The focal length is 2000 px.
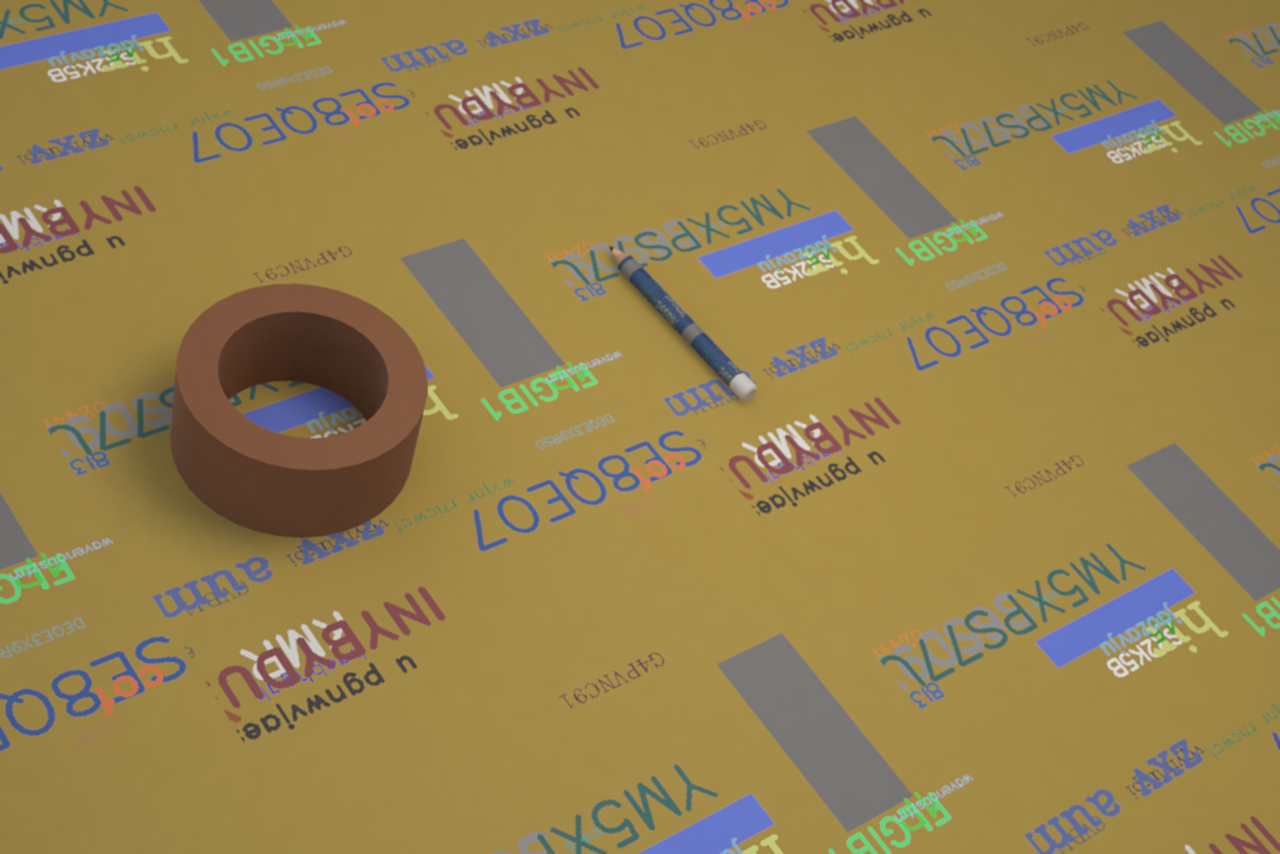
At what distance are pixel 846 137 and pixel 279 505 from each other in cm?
45.8

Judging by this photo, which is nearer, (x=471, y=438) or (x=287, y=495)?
(x=287, y=495)

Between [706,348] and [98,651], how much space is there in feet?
1.140

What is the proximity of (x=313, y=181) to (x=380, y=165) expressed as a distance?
40 mm

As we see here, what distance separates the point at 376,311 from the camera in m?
0.932

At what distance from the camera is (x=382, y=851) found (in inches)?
31.69

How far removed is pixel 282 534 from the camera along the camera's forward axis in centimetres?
89.4

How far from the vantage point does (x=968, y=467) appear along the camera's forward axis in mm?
1023

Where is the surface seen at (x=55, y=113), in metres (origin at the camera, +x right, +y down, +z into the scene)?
(-0.303, -0.163, 1.039)

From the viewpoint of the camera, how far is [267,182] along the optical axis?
1041 millimetres

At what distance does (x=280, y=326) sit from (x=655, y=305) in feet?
0.687

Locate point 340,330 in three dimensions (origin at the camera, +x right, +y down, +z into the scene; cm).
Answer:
(-13.9, -4.5, 92.7)

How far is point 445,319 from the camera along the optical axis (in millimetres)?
1007

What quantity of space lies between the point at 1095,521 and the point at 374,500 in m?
0.370

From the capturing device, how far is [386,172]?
1067 millimetres

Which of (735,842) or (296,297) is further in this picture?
(296,297)

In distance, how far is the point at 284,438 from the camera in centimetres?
87.0

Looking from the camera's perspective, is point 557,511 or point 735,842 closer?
point 735,842

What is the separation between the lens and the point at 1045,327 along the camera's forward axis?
43.64 inches

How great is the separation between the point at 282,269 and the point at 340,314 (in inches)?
3.59

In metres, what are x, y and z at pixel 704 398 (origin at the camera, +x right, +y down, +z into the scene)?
(0.033, -0.014, 1.012)
